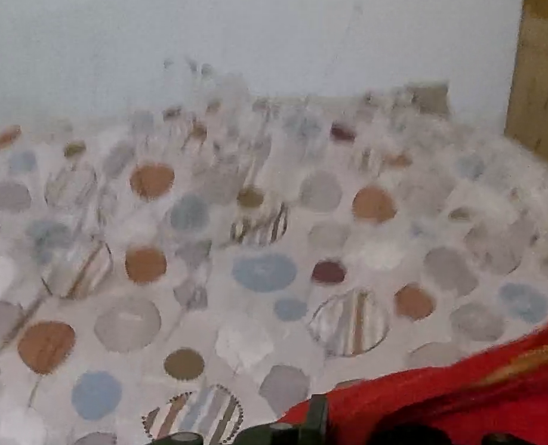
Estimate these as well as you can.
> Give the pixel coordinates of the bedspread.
(128, 274)
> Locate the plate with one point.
not visible
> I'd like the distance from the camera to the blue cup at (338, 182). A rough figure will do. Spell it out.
not in the image
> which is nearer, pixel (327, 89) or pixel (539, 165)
pixel (539, 165)
